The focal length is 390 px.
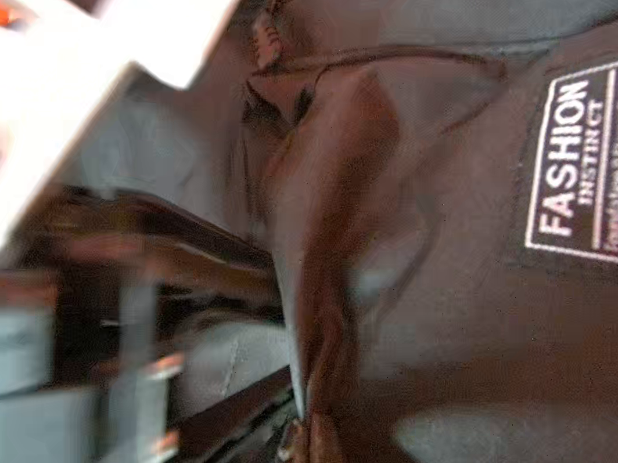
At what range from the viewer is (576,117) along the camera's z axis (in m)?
0.089

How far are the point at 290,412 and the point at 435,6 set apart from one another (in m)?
0.139

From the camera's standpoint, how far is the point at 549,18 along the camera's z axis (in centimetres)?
10.5

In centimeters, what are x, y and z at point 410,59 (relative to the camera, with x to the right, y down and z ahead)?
(3.3, -5.2, 12.2)

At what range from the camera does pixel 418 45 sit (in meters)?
0.128

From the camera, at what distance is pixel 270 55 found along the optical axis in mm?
203

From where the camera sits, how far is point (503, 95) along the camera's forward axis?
0.339 ft

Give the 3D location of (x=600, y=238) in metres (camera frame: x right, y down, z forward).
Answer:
(0.065, 0.001, 0.087)

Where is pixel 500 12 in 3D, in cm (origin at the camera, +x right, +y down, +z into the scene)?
(5.7, -6.1, 11.3)

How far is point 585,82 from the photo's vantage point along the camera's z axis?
0.090 m

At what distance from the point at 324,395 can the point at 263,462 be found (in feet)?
0.155

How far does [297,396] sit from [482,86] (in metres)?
0.098

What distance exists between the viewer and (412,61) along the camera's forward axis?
0.121 metres

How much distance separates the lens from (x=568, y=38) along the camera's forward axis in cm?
9.9

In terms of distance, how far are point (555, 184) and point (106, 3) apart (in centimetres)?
10.5

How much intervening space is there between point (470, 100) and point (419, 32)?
0.036 m

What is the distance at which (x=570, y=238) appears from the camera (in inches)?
3.54

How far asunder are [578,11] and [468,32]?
2.9 centimetres
